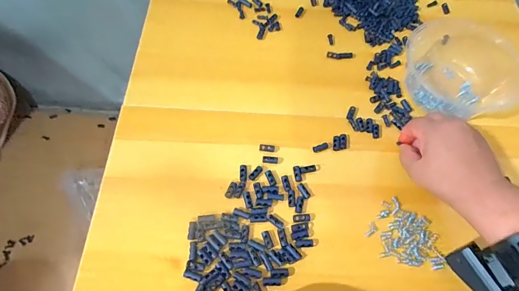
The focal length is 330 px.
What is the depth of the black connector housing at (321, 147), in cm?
39.6
